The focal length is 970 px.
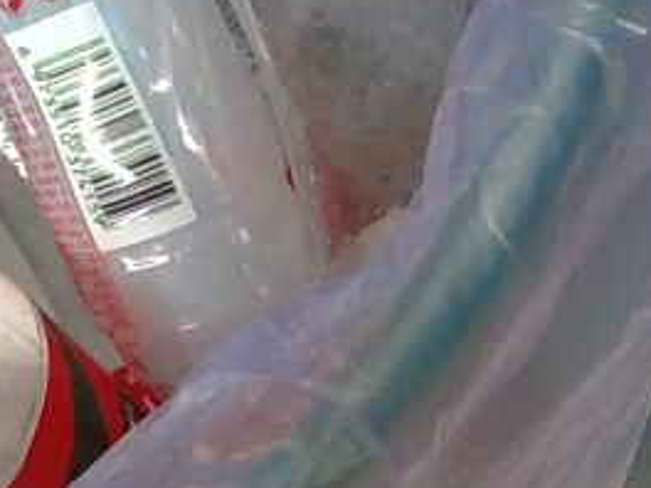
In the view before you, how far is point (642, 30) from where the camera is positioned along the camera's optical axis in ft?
0.34

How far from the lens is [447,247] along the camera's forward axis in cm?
9.5

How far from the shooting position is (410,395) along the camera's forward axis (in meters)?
0.09

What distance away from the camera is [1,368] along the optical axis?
169 millimetres

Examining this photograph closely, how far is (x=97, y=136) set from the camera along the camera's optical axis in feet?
0.56

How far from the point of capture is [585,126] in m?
0.10

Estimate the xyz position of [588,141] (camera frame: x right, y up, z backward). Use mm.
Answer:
(26, 10, -100)

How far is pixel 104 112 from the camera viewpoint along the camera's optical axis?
0.17m

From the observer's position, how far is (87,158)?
0.17 meters

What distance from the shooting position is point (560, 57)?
0.10m
